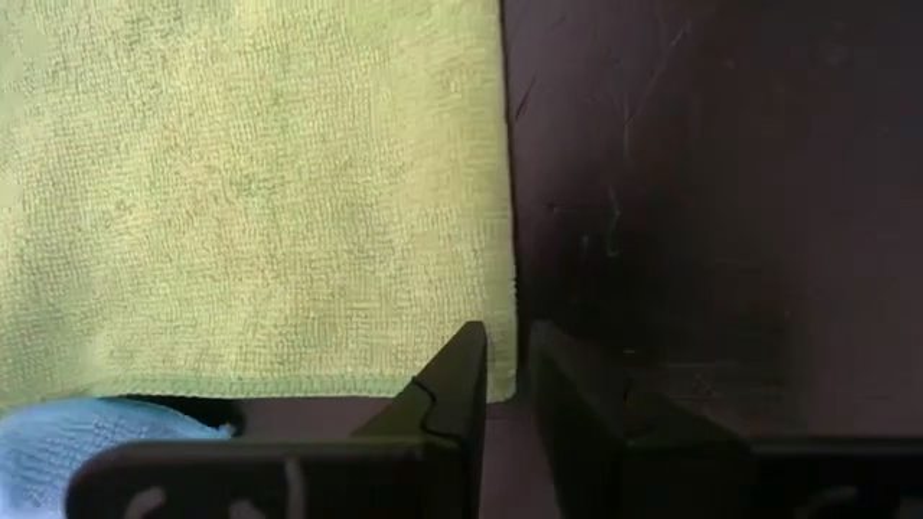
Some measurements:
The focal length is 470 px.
Operator: Sideways distance, fingertips to the lime green towel located at (x=247, y=188)? Round it.
Robot: Left by 7 centimeters.
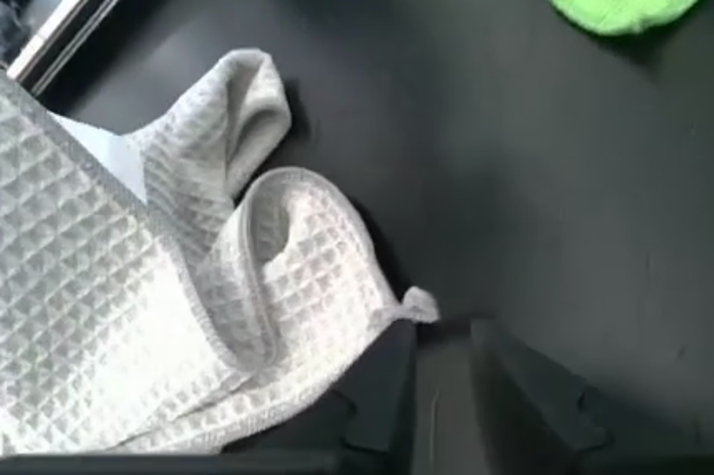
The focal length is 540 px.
Operator: Sideways distance, fingertips to the grey-white towel located at (x=110, y=331)? Round it.
Robot: Left by 10 centimeters.
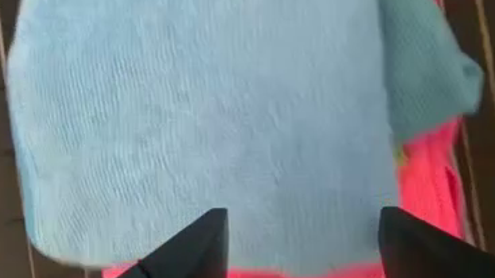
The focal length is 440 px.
Operator: Sideways distance, fingertips to the light blue towel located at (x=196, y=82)? Round it.
Robot: Left by 3 centimeters.
